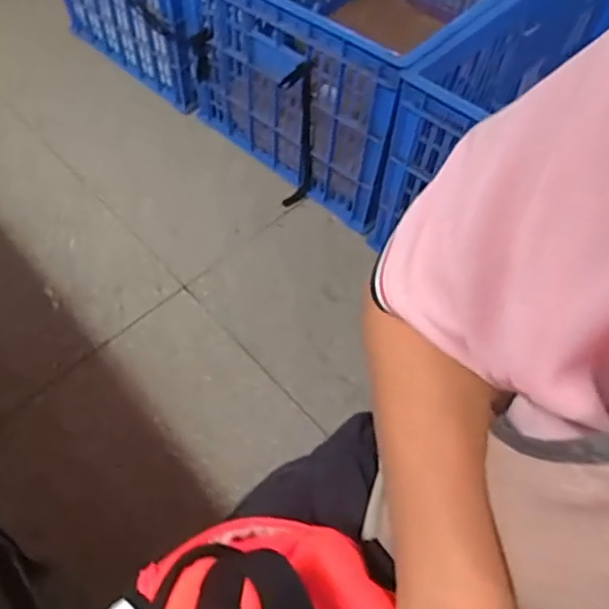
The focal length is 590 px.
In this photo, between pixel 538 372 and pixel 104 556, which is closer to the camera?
pixel 538 372

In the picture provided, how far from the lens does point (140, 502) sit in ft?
3.522

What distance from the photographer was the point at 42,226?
138.8 cm

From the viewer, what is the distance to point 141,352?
120.8cm

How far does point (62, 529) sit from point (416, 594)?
0.883 meters

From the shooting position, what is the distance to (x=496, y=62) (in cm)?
123.6

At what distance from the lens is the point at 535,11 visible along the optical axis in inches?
49.33

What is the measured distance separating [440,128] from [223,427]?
68.3 cm

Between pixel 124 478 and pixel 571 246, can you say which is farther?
pixel 124 478

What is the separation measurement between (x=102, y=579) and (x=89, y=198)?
34.90 inches

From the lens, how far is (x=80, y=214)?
4.640 ft

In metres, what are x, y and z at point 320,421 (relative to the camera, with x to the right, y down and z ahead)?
(0.017, 0.221, 1.207)

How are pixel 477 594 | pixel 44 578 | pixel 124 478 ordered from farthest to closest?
pixel 124 478
pixel 44 578
pixel 477 594

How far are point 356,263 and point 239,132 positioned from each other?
0.485m

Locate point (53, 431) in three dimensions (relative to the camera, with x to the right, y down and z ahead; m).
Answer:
(-0.487, 0.243, 1.089)

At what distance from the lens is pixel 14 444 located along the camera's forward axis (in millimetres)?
1042

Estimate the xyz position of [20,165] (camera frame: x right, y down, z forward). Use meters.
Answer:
(-0.800, -0.393, 1.518)

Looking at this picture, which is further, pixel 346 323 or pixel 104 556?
pixel 346 323

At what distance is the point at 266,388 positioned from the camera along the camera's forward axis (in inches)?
48.13

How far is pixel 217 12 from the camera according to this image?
126.4 centimetres

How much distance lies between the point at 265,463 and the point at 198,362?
239 mm

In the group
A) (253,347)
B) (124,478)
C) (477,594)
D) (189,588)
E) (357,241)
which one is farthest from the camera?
(357,241)

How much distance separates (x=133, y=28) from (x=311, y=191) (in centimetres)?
67.5
